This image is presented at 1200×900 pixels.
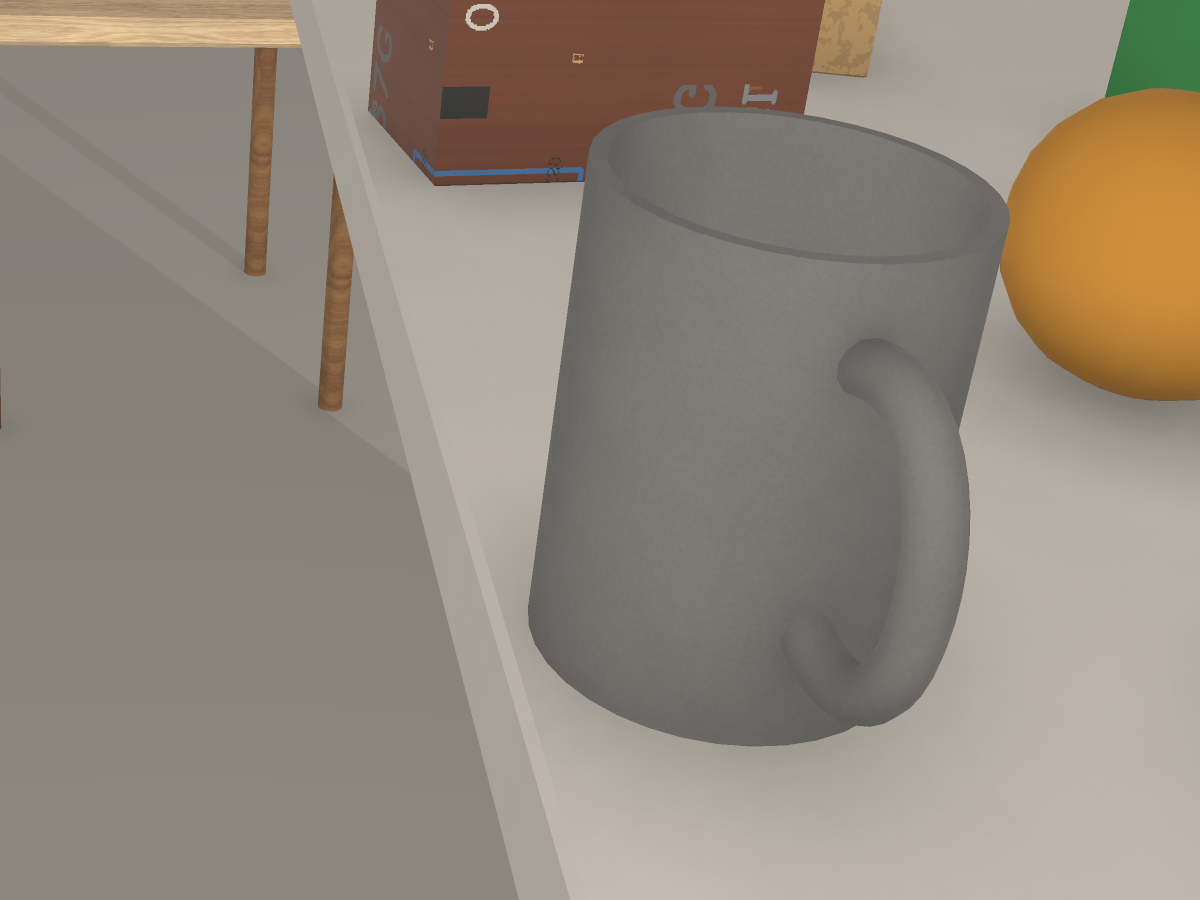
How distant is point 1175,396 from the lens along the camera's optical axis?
46.8 cm

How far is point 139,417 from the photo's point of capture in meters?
2.160

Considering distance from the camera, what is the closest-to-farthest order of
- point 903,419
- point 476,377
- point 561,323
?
point 903,419 → point 476,377 → point 561,323

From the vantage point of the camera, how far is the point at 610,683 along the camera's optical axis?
0.338 meters

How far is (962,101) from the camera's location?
2.277ft

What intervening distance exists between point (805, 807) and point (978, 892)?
0.103 ft

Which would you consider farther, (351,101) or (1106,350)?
(351,101)

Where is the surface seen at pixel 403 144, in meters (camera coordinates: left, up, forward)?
(0.058, 0.090, 0.572)

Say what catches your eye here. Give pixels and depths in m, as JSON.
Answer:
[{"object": "mug", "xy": [762, 424], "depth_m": 0.307}]

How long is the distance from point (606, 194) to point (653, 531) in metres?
0.056

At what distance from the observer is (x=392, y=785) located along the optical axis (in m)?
1.652

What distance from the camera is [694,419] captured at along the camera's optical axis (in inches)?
12.18

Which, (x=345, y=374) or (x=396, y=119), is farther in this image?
(x=345, y=374)

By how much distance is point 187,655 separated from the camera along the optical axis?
5.833 ft

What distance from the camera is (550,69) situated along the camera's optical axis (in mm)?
548

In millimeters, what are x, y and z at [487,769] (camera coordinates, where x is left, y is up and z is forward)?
(21, -60, 365)

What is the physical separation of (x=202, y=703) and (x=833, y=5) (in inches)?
46.47

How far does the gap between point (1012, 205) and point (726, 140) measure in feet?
0.473
